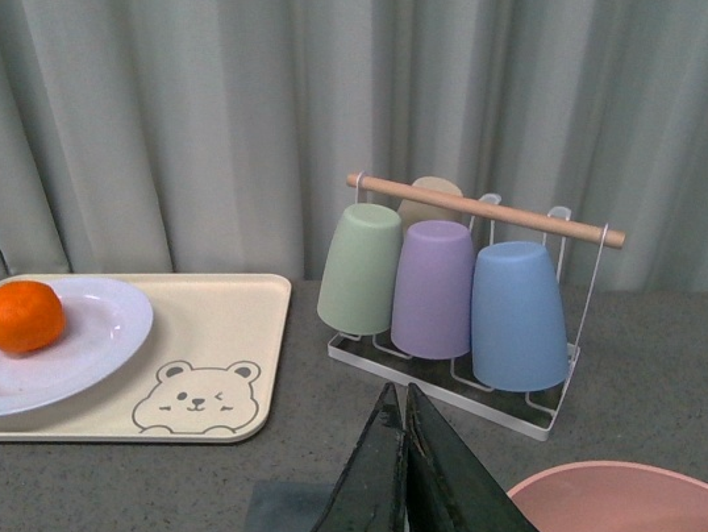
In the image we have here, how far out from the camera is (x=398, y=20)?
57.9 centimetres

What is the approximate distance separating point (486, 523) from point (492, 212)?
0.42m

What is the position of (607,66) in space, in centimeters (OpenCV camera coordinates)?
(28.4, -22.4, 59.5)

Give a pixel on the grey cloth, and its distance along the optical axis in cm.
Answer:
(267,524), 37.1 cm

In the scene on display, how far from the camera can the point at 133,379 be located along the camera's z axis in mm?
518

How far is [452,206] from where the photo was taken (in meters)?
0.49

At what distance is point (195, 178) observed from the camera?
2.070 feet

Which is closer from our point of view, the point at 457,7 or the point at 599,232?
the point at 599,232

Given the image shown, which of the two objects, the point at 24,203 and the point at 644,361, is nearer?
the point at 644,361

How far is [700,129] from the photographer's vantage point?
0.60m

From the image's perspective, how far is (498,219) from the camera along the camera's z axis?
1.525 ft

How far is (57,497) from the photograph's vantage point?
40.1 cm

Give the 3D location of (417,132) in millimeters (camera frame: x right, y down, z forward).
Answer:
(78, -163, 646)

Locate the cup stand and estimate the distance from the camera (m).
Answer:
(502, 415), 0.466 m

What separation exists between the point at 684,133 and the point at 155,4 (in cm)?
59.2

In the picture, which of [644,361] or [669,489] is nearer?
[669,489]

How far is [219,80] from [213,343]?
11.13 inches

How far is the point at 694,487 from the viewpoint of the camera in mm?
296

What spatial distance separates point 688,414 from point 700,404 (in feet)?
0.07
